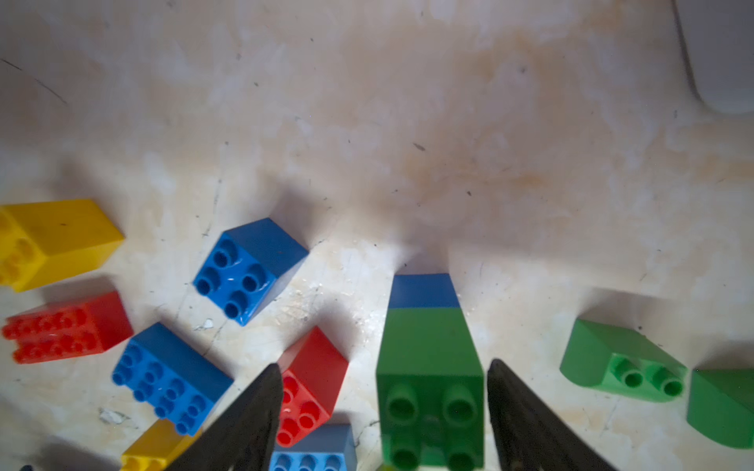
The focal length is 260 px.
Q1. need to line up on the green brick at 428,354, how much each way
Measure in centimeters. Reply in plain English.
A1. The offset is 1.5 centimeters right and 2.0 centimeters up.

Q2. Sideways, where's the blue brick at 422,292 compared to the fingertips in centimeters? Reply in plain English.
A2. Best guess: 1.9 centimeters right.

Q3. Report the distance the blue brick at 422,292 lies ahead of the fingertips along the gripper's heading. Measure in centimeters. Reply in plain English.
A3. Around 3.7 centimeters to go.

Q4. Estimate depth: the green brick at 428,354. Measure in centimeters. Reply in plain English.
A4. It's roughly 8.2 centimeters from the lens.

